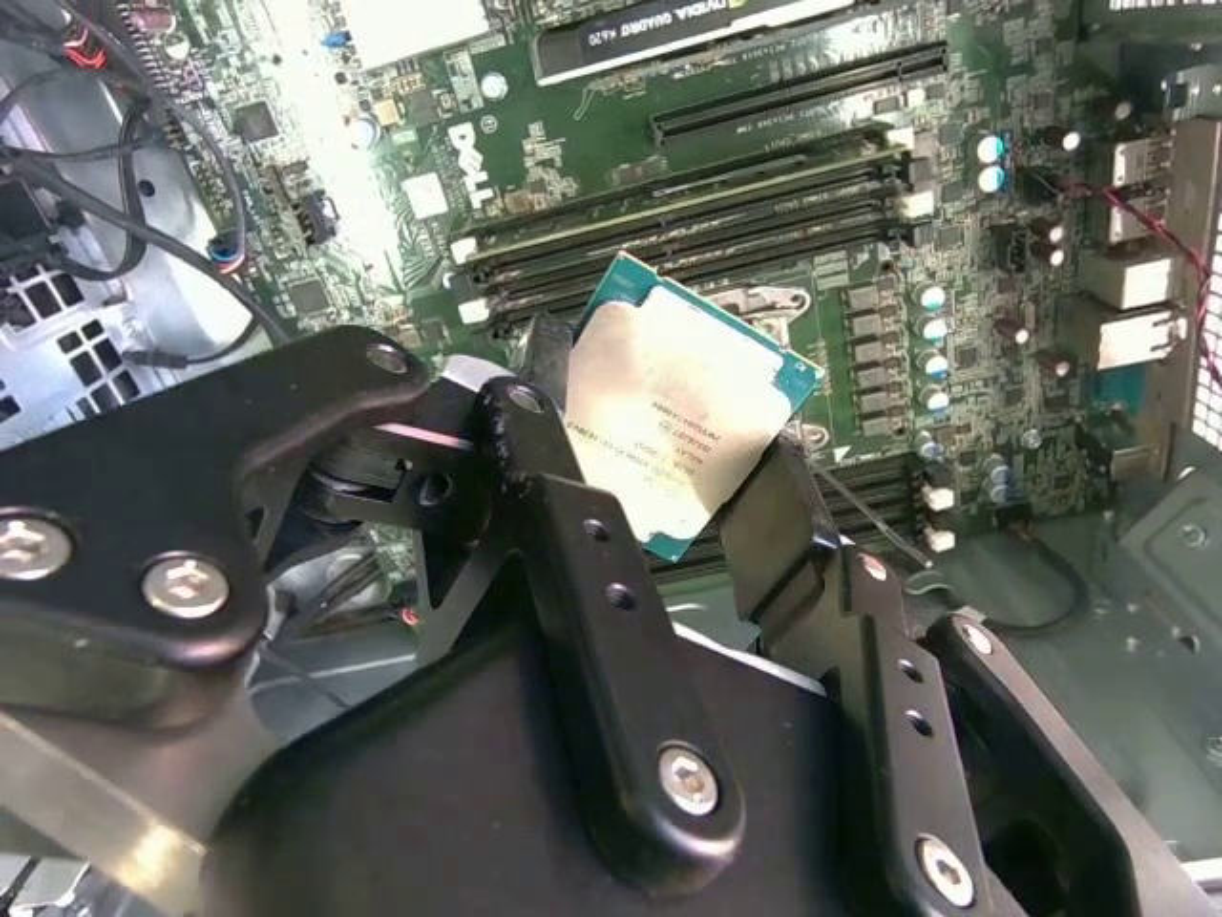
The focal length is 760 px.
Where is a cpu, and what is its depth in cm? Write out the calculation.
Location: (676, 404)
Opposite edges: (575, 333), (748, 471)
Span in pixels = sqrt((748 - 575)^2 + (471 - 333)^2) = 221 px
Real span ≈ 4.3 cm
Depth = focal length * real span / span in pixels = 760 * 4.3 / 221 = 14.8 cm
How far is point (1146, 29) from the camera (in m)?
0.203
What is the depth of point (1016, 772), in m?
0.098
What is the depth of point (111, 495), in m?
0.065
